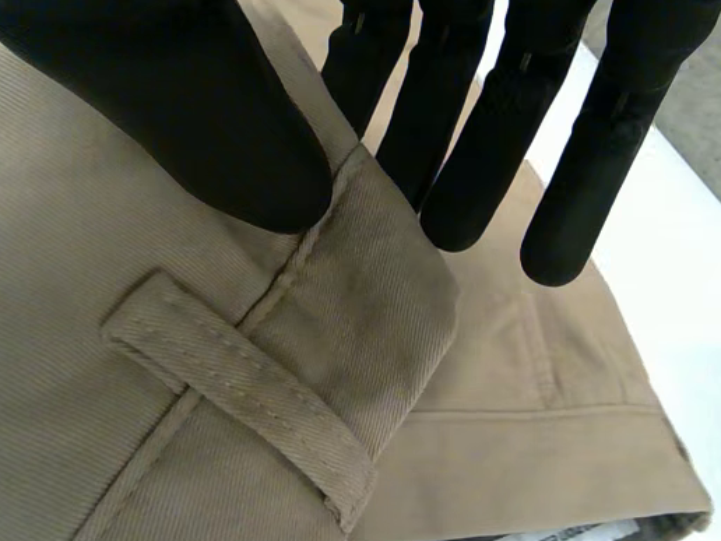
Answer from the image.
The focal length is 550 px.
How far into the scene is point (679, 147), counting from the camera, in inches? 23.4
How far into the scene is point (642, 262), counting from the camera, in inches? 15.5
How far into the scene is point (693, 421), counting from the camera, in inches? 12.3
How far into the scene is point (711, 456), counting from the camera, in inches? 11.9
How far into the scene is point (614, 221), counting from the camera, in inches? 16.1
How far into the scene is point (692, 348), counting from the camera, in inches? 14.1
